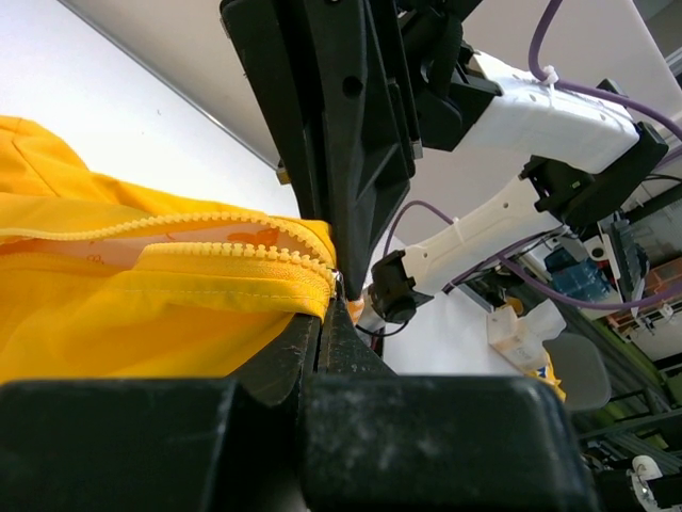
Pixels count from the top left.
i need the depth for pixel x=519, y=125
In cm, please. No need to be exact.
33 cm
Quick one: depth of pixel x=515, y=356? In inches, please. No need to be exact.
39 in
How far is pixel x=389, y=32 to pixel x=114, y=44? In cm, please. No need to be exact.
66 cm
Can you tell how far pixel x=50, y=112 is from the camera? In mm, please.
517 mm
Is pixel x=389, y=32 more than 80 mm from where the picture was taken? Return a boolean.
true
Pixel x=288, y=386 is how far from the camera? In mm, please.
75 mm
